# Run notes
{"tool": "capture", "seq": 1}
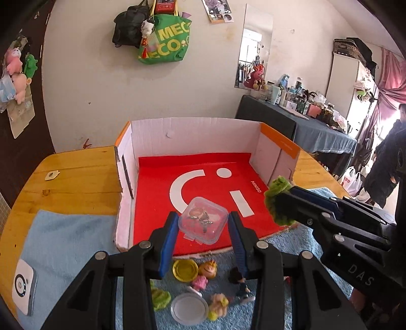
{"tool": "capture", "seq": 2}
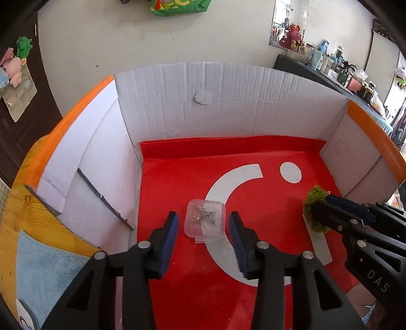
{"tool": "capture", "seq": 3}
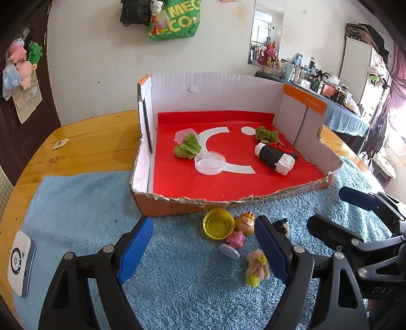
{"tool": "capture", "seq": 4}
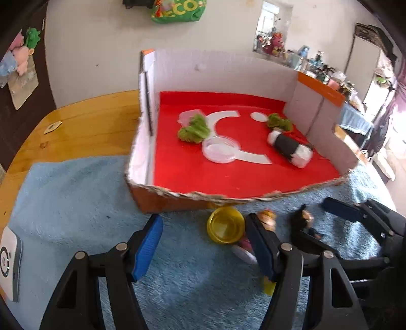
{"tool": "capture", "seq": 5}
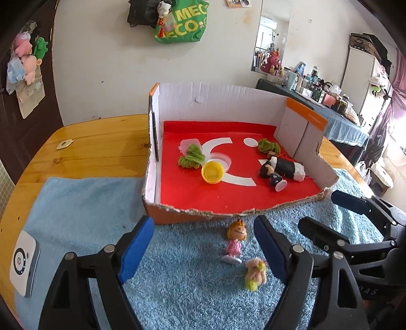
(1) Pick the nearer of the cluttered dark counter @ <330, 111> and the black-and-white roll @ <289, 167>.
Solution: the black-and-white roll
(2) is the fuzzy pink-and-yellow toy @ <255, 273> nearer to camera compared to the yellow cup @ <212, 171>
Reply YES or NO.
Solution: YES
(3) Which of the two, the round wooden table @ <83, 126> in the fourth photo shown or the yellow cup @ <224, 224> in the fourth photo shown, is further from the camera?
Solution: the round wooden table
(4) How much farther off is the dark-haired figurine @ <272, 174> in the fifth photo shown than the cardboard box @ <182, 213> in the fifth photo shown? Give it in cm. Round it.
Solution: 8cm
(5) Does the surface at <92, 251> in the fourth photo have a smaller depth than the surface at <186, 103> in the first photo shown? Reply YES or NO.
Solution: YES
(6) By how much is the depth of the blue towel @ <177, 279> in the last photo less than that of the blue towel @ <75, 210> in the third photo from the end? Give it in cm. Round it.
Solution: 2cm
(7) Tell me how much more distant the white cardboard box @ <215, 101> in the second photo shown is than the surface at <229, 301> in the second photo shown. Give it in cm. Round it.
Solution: 4cm
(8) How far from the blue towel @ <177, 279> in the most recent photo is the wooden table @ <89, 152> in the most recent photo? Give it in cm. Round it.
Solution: 29cm
